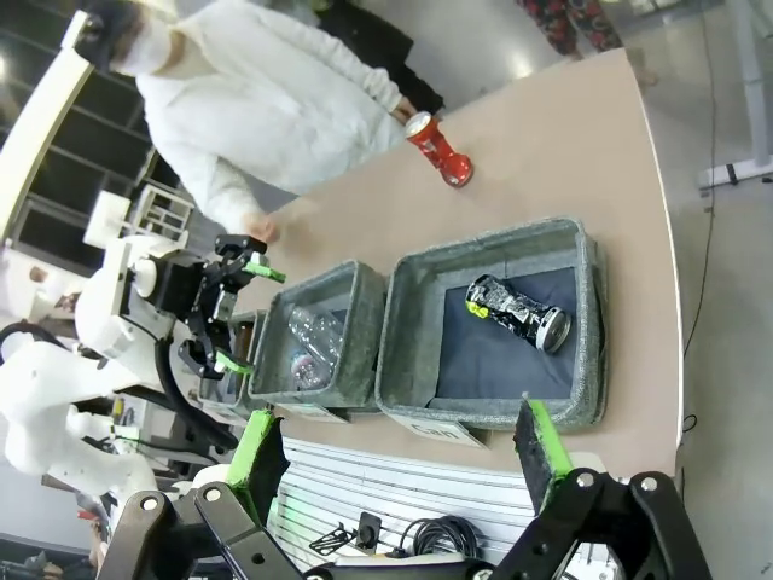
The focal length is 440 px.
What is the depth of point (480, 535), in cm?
61.5
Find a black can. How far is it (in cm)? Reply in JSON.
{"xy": [544, 325], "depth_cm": 45.8}
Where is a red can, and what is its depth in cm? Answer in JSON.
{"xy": [423, 132], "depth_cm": 61.1}
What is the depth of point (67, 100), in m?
5.154
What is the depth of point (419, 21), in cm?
267.8
